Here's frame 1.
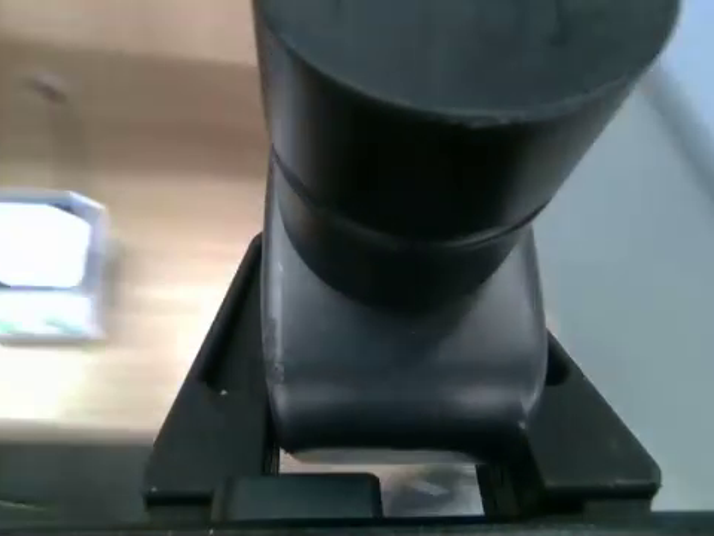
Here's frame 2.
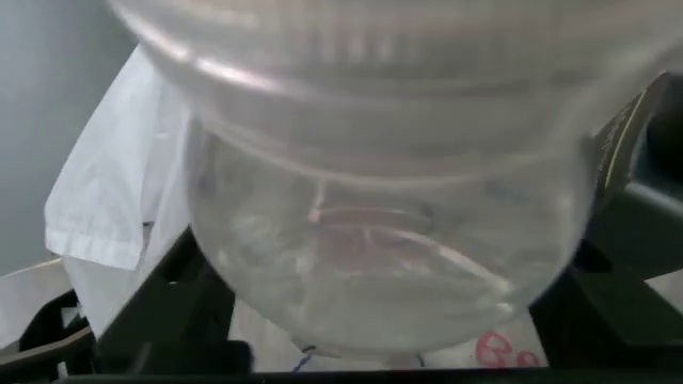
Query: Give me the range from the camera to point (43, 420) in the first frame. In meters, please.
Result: Around 0.357 m.
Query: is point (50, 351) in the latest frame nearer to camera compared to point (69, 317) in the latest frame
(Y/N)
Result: Y.
